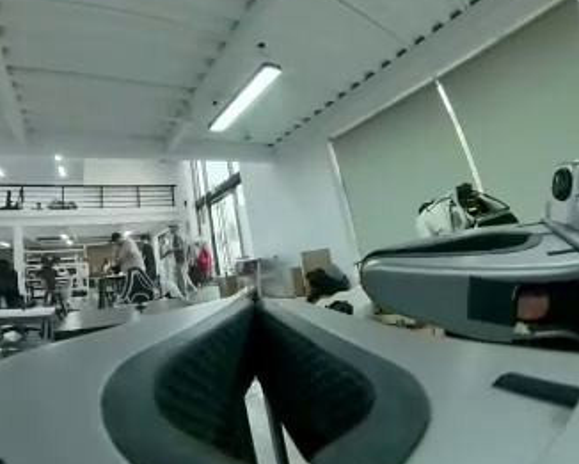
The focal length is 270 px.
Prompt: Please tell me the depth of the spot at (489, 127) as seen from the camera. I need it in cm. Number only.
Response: 262.8

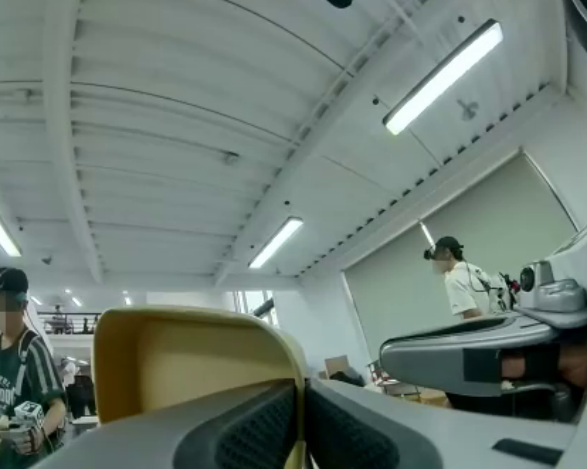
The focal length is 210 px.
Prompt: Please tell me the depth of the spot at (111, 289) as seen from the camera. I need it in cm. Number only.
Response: 279.7

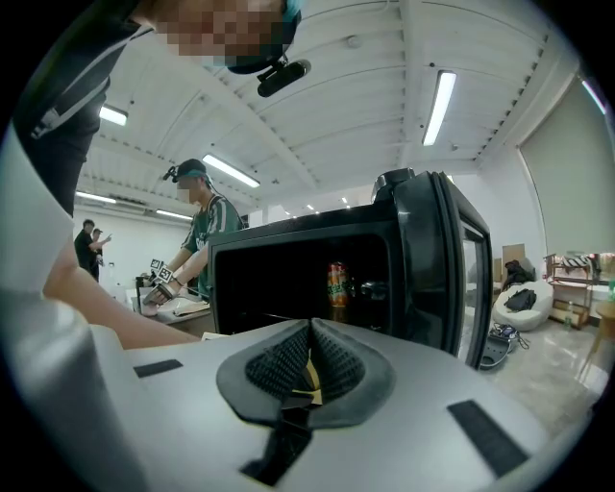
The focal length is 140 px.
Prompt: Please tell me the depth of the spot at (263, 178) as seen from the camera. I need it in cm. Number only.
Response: 307.3

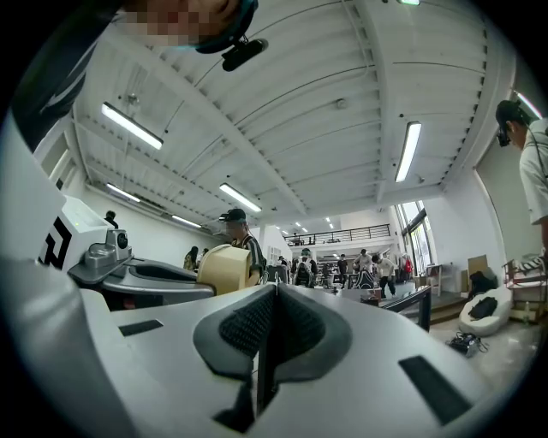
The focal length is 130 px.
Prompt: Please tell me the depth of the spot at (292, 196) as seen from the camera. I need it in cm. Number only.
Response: 302.7

